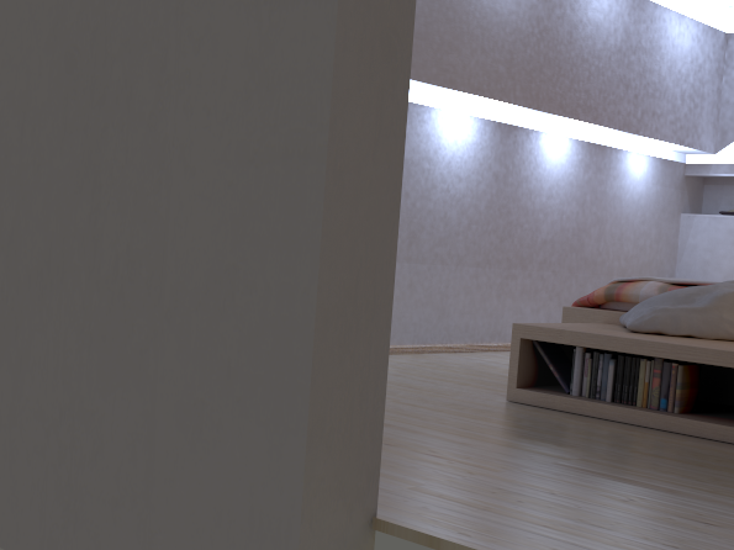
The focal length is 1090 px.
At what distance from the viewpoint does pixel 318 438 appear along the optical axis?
2.14m

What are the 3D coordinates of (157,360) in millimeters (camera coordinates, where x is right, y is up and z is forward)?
(-472, -194, 2475)

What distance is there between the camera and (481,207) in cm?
615

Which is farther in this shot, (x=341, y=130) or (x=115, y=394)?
(x=115, y=394)

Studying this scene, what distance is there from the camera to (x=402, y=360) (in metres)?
5.43

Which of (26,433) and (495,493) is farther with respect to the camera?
(26,433)

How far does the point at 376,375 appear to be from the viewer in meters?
2.25

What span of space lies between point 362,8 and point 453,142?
3.82 m

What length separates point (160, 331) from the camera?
247 cm

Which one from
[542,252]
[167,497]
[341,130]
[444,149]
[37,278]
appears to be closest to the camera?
[341,130]

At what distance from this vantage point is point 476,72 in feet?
18.6

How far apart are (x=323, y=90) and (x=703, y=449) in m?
1.95

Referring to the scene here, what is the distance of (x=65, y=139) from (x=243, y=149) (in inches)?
27.7

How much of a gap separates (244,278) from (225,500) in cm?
47

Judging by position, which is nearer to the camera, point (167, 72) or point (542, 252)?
point (167, 72)

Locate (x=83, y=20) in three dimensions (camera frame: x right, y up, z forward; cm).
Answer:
(-69, 62, 273)

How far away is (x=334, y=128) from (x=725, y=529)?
1224 mm

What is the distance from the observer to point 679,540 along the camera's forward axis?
7.35 ft

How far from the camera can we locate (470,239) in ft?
20.0

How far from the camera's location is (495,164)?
20.4 feet

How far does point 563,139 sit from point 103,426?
4.58 metres

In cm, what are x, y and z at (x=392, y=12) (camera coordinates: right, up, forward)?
(5, 52, 220)

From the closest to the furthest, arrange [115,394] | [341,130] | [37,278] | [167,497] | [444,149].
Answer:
[341,130]
[167,497]
[115,394]
[37,278]
[444,149]
